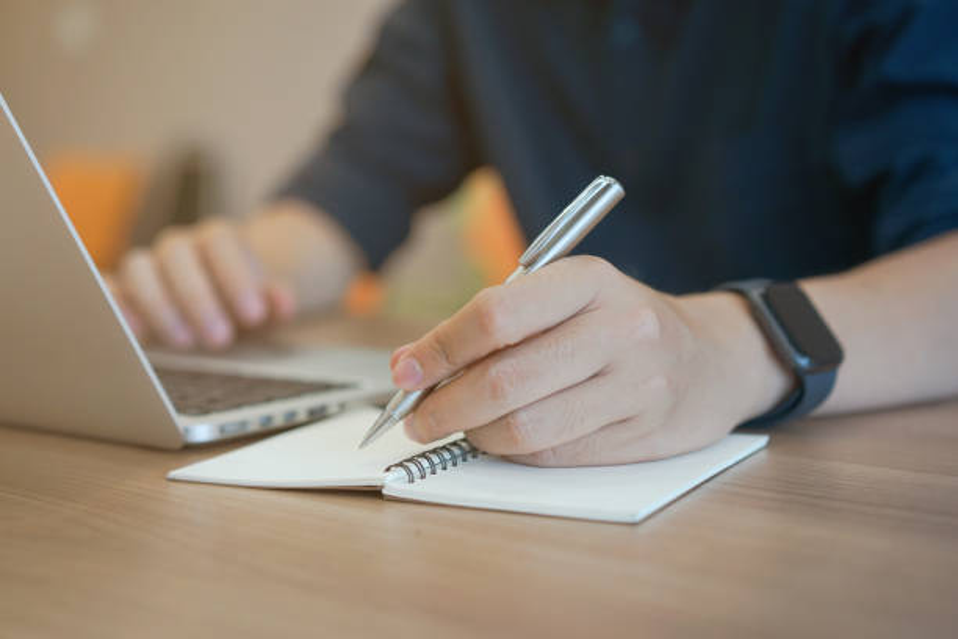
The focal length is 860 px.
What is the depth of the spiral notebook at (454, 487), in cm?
42.8
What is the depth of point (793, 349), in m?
0.534
